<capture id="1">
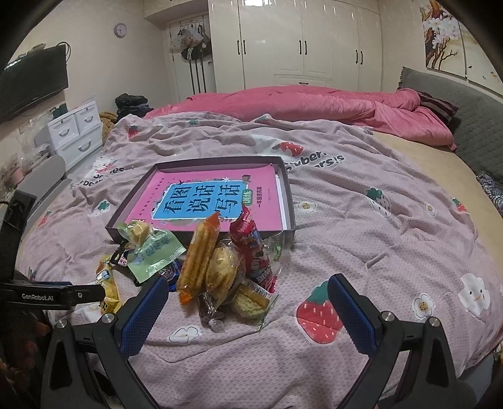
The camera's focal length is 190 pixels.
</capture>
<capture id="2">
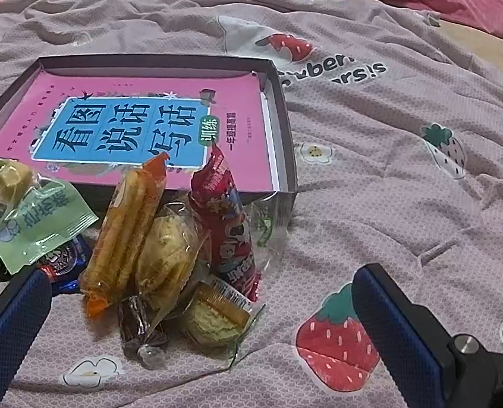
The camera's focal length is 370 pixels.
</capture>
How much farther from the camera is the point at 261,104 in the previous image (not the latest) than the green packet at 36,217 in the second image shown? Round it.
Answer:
0.48 meters
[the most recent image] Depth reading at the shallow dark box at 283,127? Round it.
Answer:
around 0.33 meters
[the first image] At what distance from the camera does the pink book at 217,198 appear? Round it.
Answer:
around 0.35 meters
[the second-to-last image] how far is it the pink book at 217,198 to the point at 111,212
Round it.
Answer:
around 0.25 meters
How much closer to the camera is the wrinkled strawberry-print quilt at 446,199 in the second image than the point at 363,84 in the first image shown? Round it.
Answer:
1.58 meters
